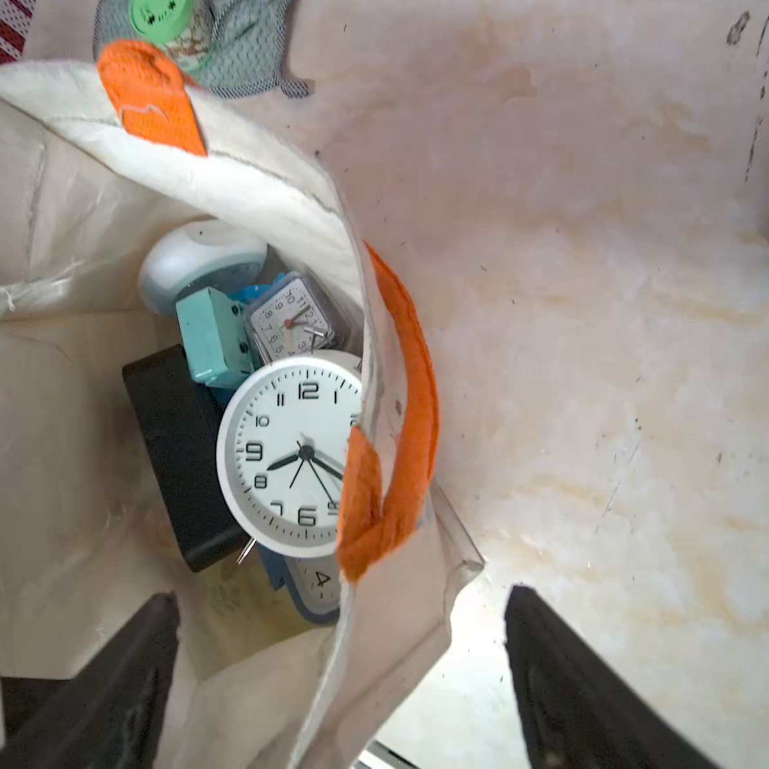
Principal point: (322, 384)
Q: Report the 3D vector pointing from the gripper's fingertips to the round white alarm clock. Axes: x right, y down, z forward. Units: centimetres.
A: (-2.6, -1.1, 15.0)
